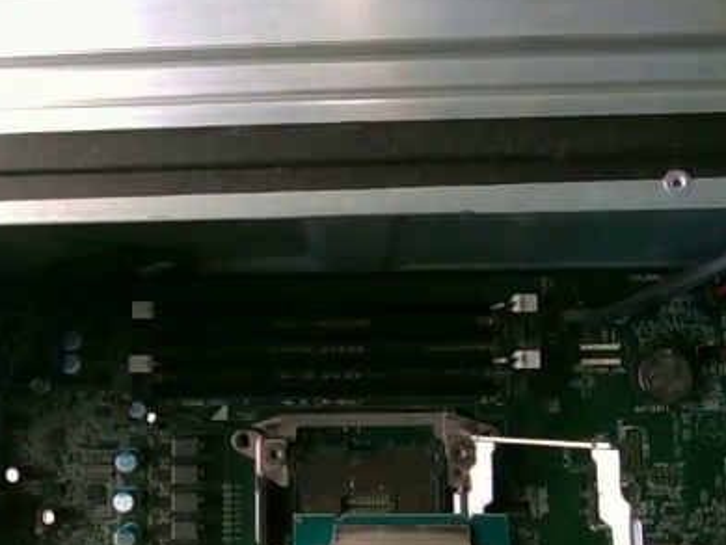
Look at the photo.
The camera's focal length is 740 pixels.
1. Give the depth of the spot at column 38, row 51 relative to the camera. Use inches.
approximately 12.6 in
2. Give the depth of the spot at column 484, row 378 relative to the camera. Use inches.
approximately 11.2 in
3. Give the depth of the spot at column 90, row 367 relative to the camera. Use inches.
approximately 11.2 in
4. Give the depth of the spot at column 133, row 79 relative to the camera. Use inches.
approximately 12.6 in
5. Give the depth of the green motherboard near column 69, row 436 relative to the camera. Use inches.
approximately 11.1 in
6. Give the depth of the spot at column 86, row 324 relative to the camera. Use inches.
approximately 11.3 in
